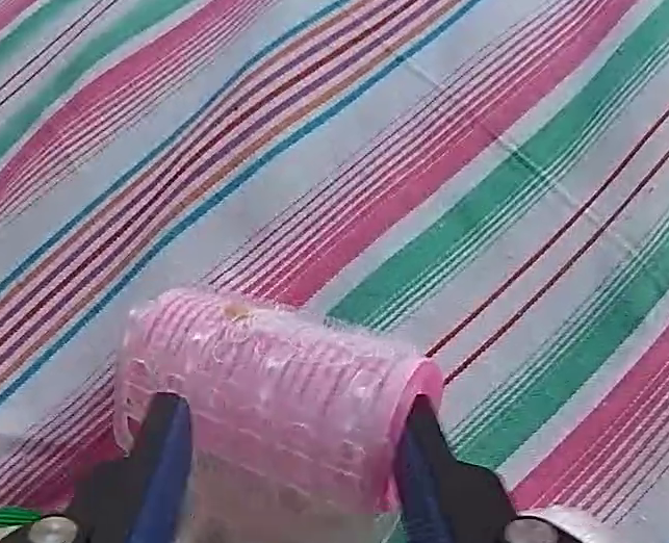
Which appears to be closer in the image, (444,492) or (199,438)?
(444,492)

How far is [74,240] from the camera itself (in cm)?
18.3

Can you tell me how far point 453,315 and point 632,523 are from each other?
6.9cm

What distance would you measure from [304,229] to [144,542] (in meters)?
0.11

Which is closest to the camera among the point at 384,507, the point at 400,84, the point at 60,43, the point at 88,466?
the point at 384,507

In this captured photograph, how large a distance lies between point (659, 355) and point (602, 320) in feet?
0.06

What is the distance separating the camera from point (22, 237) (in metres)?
0.19

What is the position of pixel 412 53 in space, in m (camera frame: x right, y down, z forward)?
(0.025, -0.067, 0.189)

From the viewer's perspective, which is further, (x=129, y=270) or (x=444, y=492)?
(x=129, y=270)

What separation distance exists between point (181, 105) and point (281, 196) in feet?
0.16

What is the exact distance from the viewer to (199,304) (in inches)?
5.35

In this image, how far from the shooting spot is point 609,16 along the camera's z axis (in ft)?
0.60

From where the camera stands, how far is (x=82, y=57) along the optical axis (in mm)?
211

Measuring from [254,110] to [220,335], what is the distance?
0.09 meters

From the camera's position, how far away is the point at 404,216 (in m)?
0.17

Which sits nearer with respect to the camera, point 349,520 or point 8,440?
point 349,520

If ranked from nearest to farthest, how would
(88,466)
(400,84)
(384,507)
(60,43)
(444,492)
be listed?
(444,492) < (384,507) < (88,466) < (400,84) < (60,43)

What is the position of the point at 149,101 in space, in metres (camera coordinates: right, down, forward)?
(-0.060, -0.056, 0.198)

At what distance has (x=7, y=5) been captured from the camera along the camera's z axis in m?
0.23

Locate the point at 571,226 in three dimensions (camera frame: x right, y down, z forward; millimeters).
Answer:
(63, -11, 161)

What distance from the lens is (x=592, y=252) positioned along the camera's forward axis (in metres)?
0.16

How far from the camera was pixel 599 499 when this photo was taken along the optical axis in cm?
13.5

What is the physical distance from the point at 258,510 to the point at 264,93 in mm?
123
